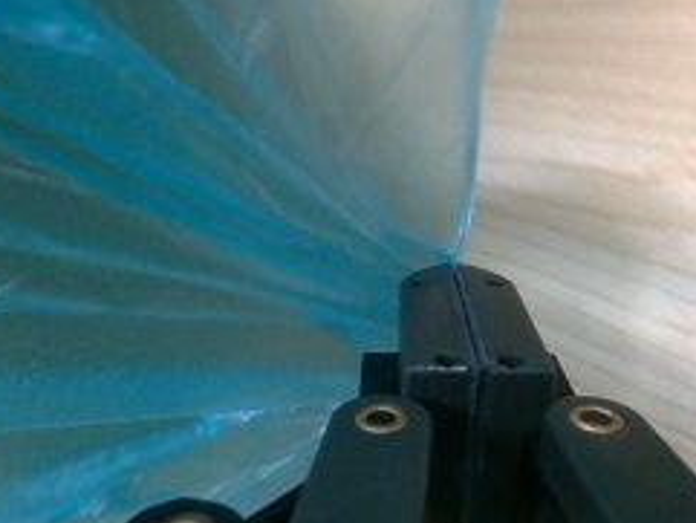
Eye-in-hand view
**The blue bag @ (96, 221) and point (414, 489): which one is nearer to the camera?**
point (414, 489)

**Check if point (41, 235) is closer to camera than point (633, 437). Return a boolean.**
False

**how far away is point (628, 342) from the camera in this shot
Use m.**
0.166

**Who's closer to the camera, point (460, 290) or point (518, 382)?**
point (518, 382)

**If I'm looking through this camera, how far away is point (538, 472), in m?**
0.075

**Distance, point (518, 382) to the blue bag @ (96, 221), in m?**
0.146

